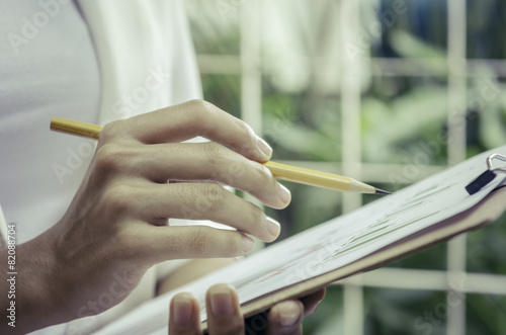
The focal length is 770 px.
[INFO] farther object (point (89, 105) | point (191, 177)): Point (89, 105).
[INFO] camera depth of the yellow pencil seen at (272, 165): 0.390 m.
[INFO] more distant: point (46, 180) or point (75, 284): Point (46, 180).
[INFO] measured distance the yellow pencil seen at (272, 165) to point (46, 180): 0.175 m.
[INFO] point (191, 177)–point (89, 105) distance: 0.170 m.
